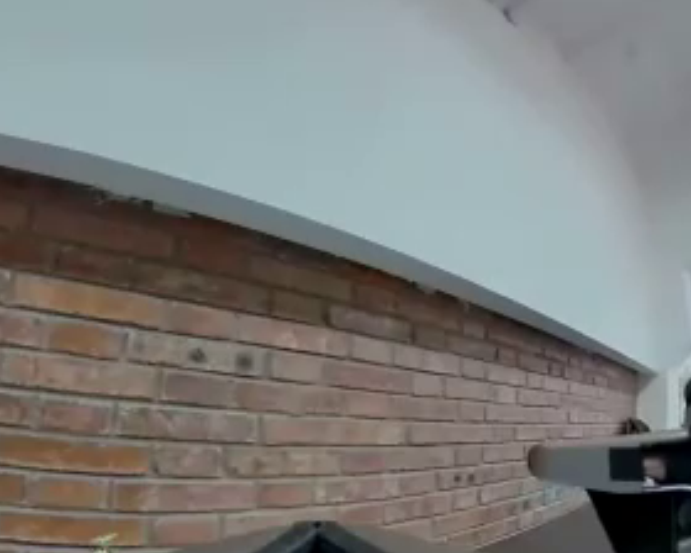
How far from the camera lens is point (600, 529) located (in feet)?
3.104

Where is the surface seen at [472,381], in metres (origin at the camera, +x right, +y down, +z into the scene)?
(0.344, 0.272, 0.950)

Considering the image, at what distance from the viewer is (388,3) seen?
90.4 centimetres

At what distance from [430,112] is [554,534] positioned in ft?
4.175

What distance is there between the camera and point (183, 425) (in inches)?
20.34

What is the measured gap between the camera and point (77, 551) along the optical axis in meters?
0.366

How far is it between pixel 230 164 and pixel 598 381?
5.825 ft

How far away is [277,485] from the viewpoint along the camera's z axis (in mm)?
578

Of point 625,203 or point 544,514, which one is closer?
point 544,514

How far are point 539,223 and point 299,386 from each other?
878 mm

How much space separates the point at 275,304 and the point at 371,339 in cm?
23.0

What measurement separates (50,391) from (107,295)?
0.168 meters

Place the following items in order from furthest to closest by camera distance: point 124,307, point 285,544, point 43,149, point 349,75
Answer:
1. point 349,75
2. point 124,307
3. point 43,149
4. point 285,544

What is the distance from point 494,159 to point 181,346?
919 millimetres

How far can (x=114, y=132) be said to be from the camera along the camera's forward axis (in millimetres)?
437

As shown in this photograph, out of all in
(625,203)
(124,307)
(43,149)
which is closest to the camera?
(43,149)

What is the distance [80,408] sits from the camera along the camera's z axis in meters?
0.435

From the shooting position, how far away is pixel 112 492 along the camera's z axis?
424 mm

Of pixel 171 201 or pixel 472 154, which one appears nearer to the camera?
pixel 171 201

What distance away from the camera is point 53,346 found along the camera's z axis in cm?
43.6

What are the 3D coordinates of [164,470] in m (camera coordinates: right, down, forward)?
(-0.278, 0.293, 0.478)

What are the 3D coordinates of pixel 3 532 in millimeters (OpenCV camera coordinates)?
(-479, 342, 314)

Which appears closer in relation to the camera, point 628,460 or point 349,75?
point 628,460
